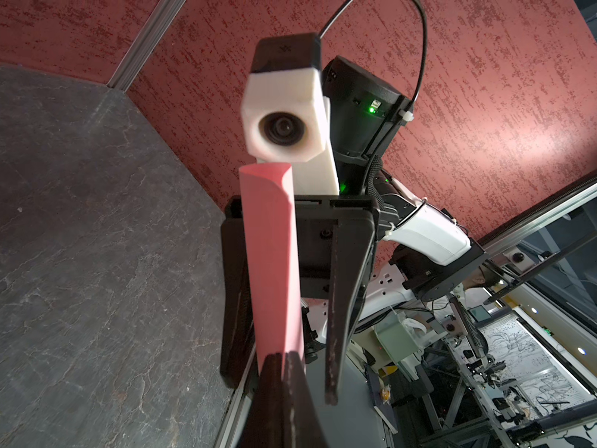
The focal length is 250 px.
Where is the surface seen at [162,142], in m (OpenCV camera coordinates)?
(-0.409, -0.227, 0.723)

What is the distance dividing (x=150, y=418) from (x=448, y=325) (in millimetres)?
914

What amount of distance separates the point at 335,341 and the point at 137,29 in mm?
870

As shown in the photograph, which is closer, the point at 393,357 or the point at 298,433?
the point at 298,433

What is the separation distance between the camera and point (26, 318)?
27.5 centimetres

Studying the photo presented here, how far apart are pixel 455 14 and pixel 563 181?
18.88 inches

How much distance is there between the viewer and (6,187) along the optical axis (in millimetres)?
330

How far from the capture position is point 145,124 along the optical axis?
0.700m

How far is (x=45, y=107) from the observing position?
1.497ft

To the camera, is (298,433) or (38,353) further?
(38,353)

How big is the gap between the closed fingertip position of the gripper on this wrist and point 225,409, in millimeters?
419

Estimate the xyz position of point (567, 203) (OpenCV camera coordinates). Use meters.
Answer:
(0.673, -0.049, 0.676)

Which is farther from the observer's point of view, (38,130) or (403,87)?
(403,87)

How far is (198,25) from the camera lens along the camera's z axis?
2.159 feet

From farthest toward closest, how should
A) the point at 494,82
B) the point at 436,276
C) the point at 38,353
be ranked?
1. the point at 494,82
2. the point at 436,276
3. the point at 38,353

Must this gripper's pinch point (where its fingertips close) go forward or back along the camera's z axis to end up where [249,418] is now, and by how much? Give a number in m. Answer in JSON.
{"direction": "back", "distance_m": 0.031}

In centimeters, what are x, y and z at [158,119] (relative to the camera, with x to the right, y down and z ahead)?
(-43.5, -30.1, 74.4)

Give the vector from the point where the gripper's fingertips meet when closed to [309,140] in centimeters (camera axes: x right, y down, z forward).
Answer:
(1.1, -8.3, 1.3)

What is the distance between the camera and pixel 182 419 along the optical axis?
35.5 centimetres

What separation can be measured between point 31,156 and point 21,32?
0.266 m

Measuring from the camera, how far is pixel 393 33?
62.4 centimetres

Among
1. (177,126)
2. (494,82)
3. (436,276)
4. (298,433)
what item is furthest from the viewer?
(177,126)

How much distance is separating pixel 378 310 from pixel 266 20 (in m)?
0.698

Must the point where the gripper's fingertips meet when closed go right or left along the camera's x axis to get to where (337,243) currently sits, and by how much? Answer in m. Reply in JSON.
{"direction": "right", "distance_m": 0.027}

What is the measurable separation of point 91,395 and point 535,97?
1.007 metres

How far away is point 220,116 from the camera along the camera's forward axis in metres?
0.722

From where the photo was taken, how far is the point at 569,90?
2.056 feet
